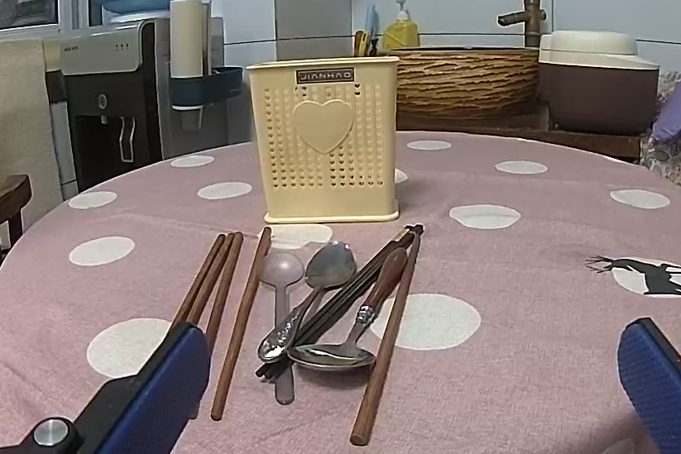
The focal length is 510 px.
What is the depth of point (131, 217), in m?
0.51
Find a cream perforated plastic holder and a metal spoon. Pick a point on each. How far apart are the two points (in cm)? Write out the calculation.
Cream perforated plastic holder: at (326, 117), depth ≈ 46.2 cm
Metal spoon: at (321, 356), depth ≈ 26.0 cm
Difference across the image ≈ 15.5 cm
Depth difference = 46.2 - 26.0 = 20.2 cm
Straight-line distance = √(difference across the image² + depth difference²) = √(15.5² + 20.2²) = 25.5 cm
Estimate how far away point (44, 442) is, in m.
0.06
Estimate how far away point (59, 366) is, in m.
0.24
